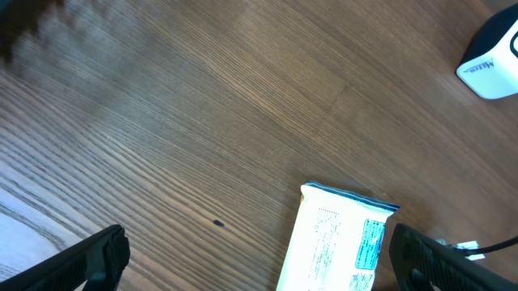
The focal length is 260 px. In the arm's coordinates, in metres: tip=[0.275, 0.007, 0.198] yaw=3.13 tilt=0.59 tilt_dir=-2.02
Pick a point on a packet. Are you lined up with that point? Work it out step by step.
Packet: at (338, 229)
Where the gripper would land: (206, 188)
Error right in the picture ≈ 0.160 m
Error up in the picture ≈ -0.052 m
Picture right, in the arm's axes = (cos(yaw), sin(yaw)) = (cos(3.13), sin(3.13)) = (-1.000, 0.012)
Picture up, in the arm's axes = (-sin(yaw), cos(yaw)) = (-0.012, -1.000)
Move = error right × picture right + error up × picture up = 0.160 × (-1.000, 0.012) + (-0.052) × (-0.012, -1.000) = (-0.159, 0.054) m
Goal = tip + move = (0.275, 0.007) + (-0.159, 0.054) = (0.116, 0.061) m
Length of the move = √((-0.159)² + 0.054²) = 0.168 m
Lined up (within 0.02 m)? 0.168 ≥ 0.02, so no
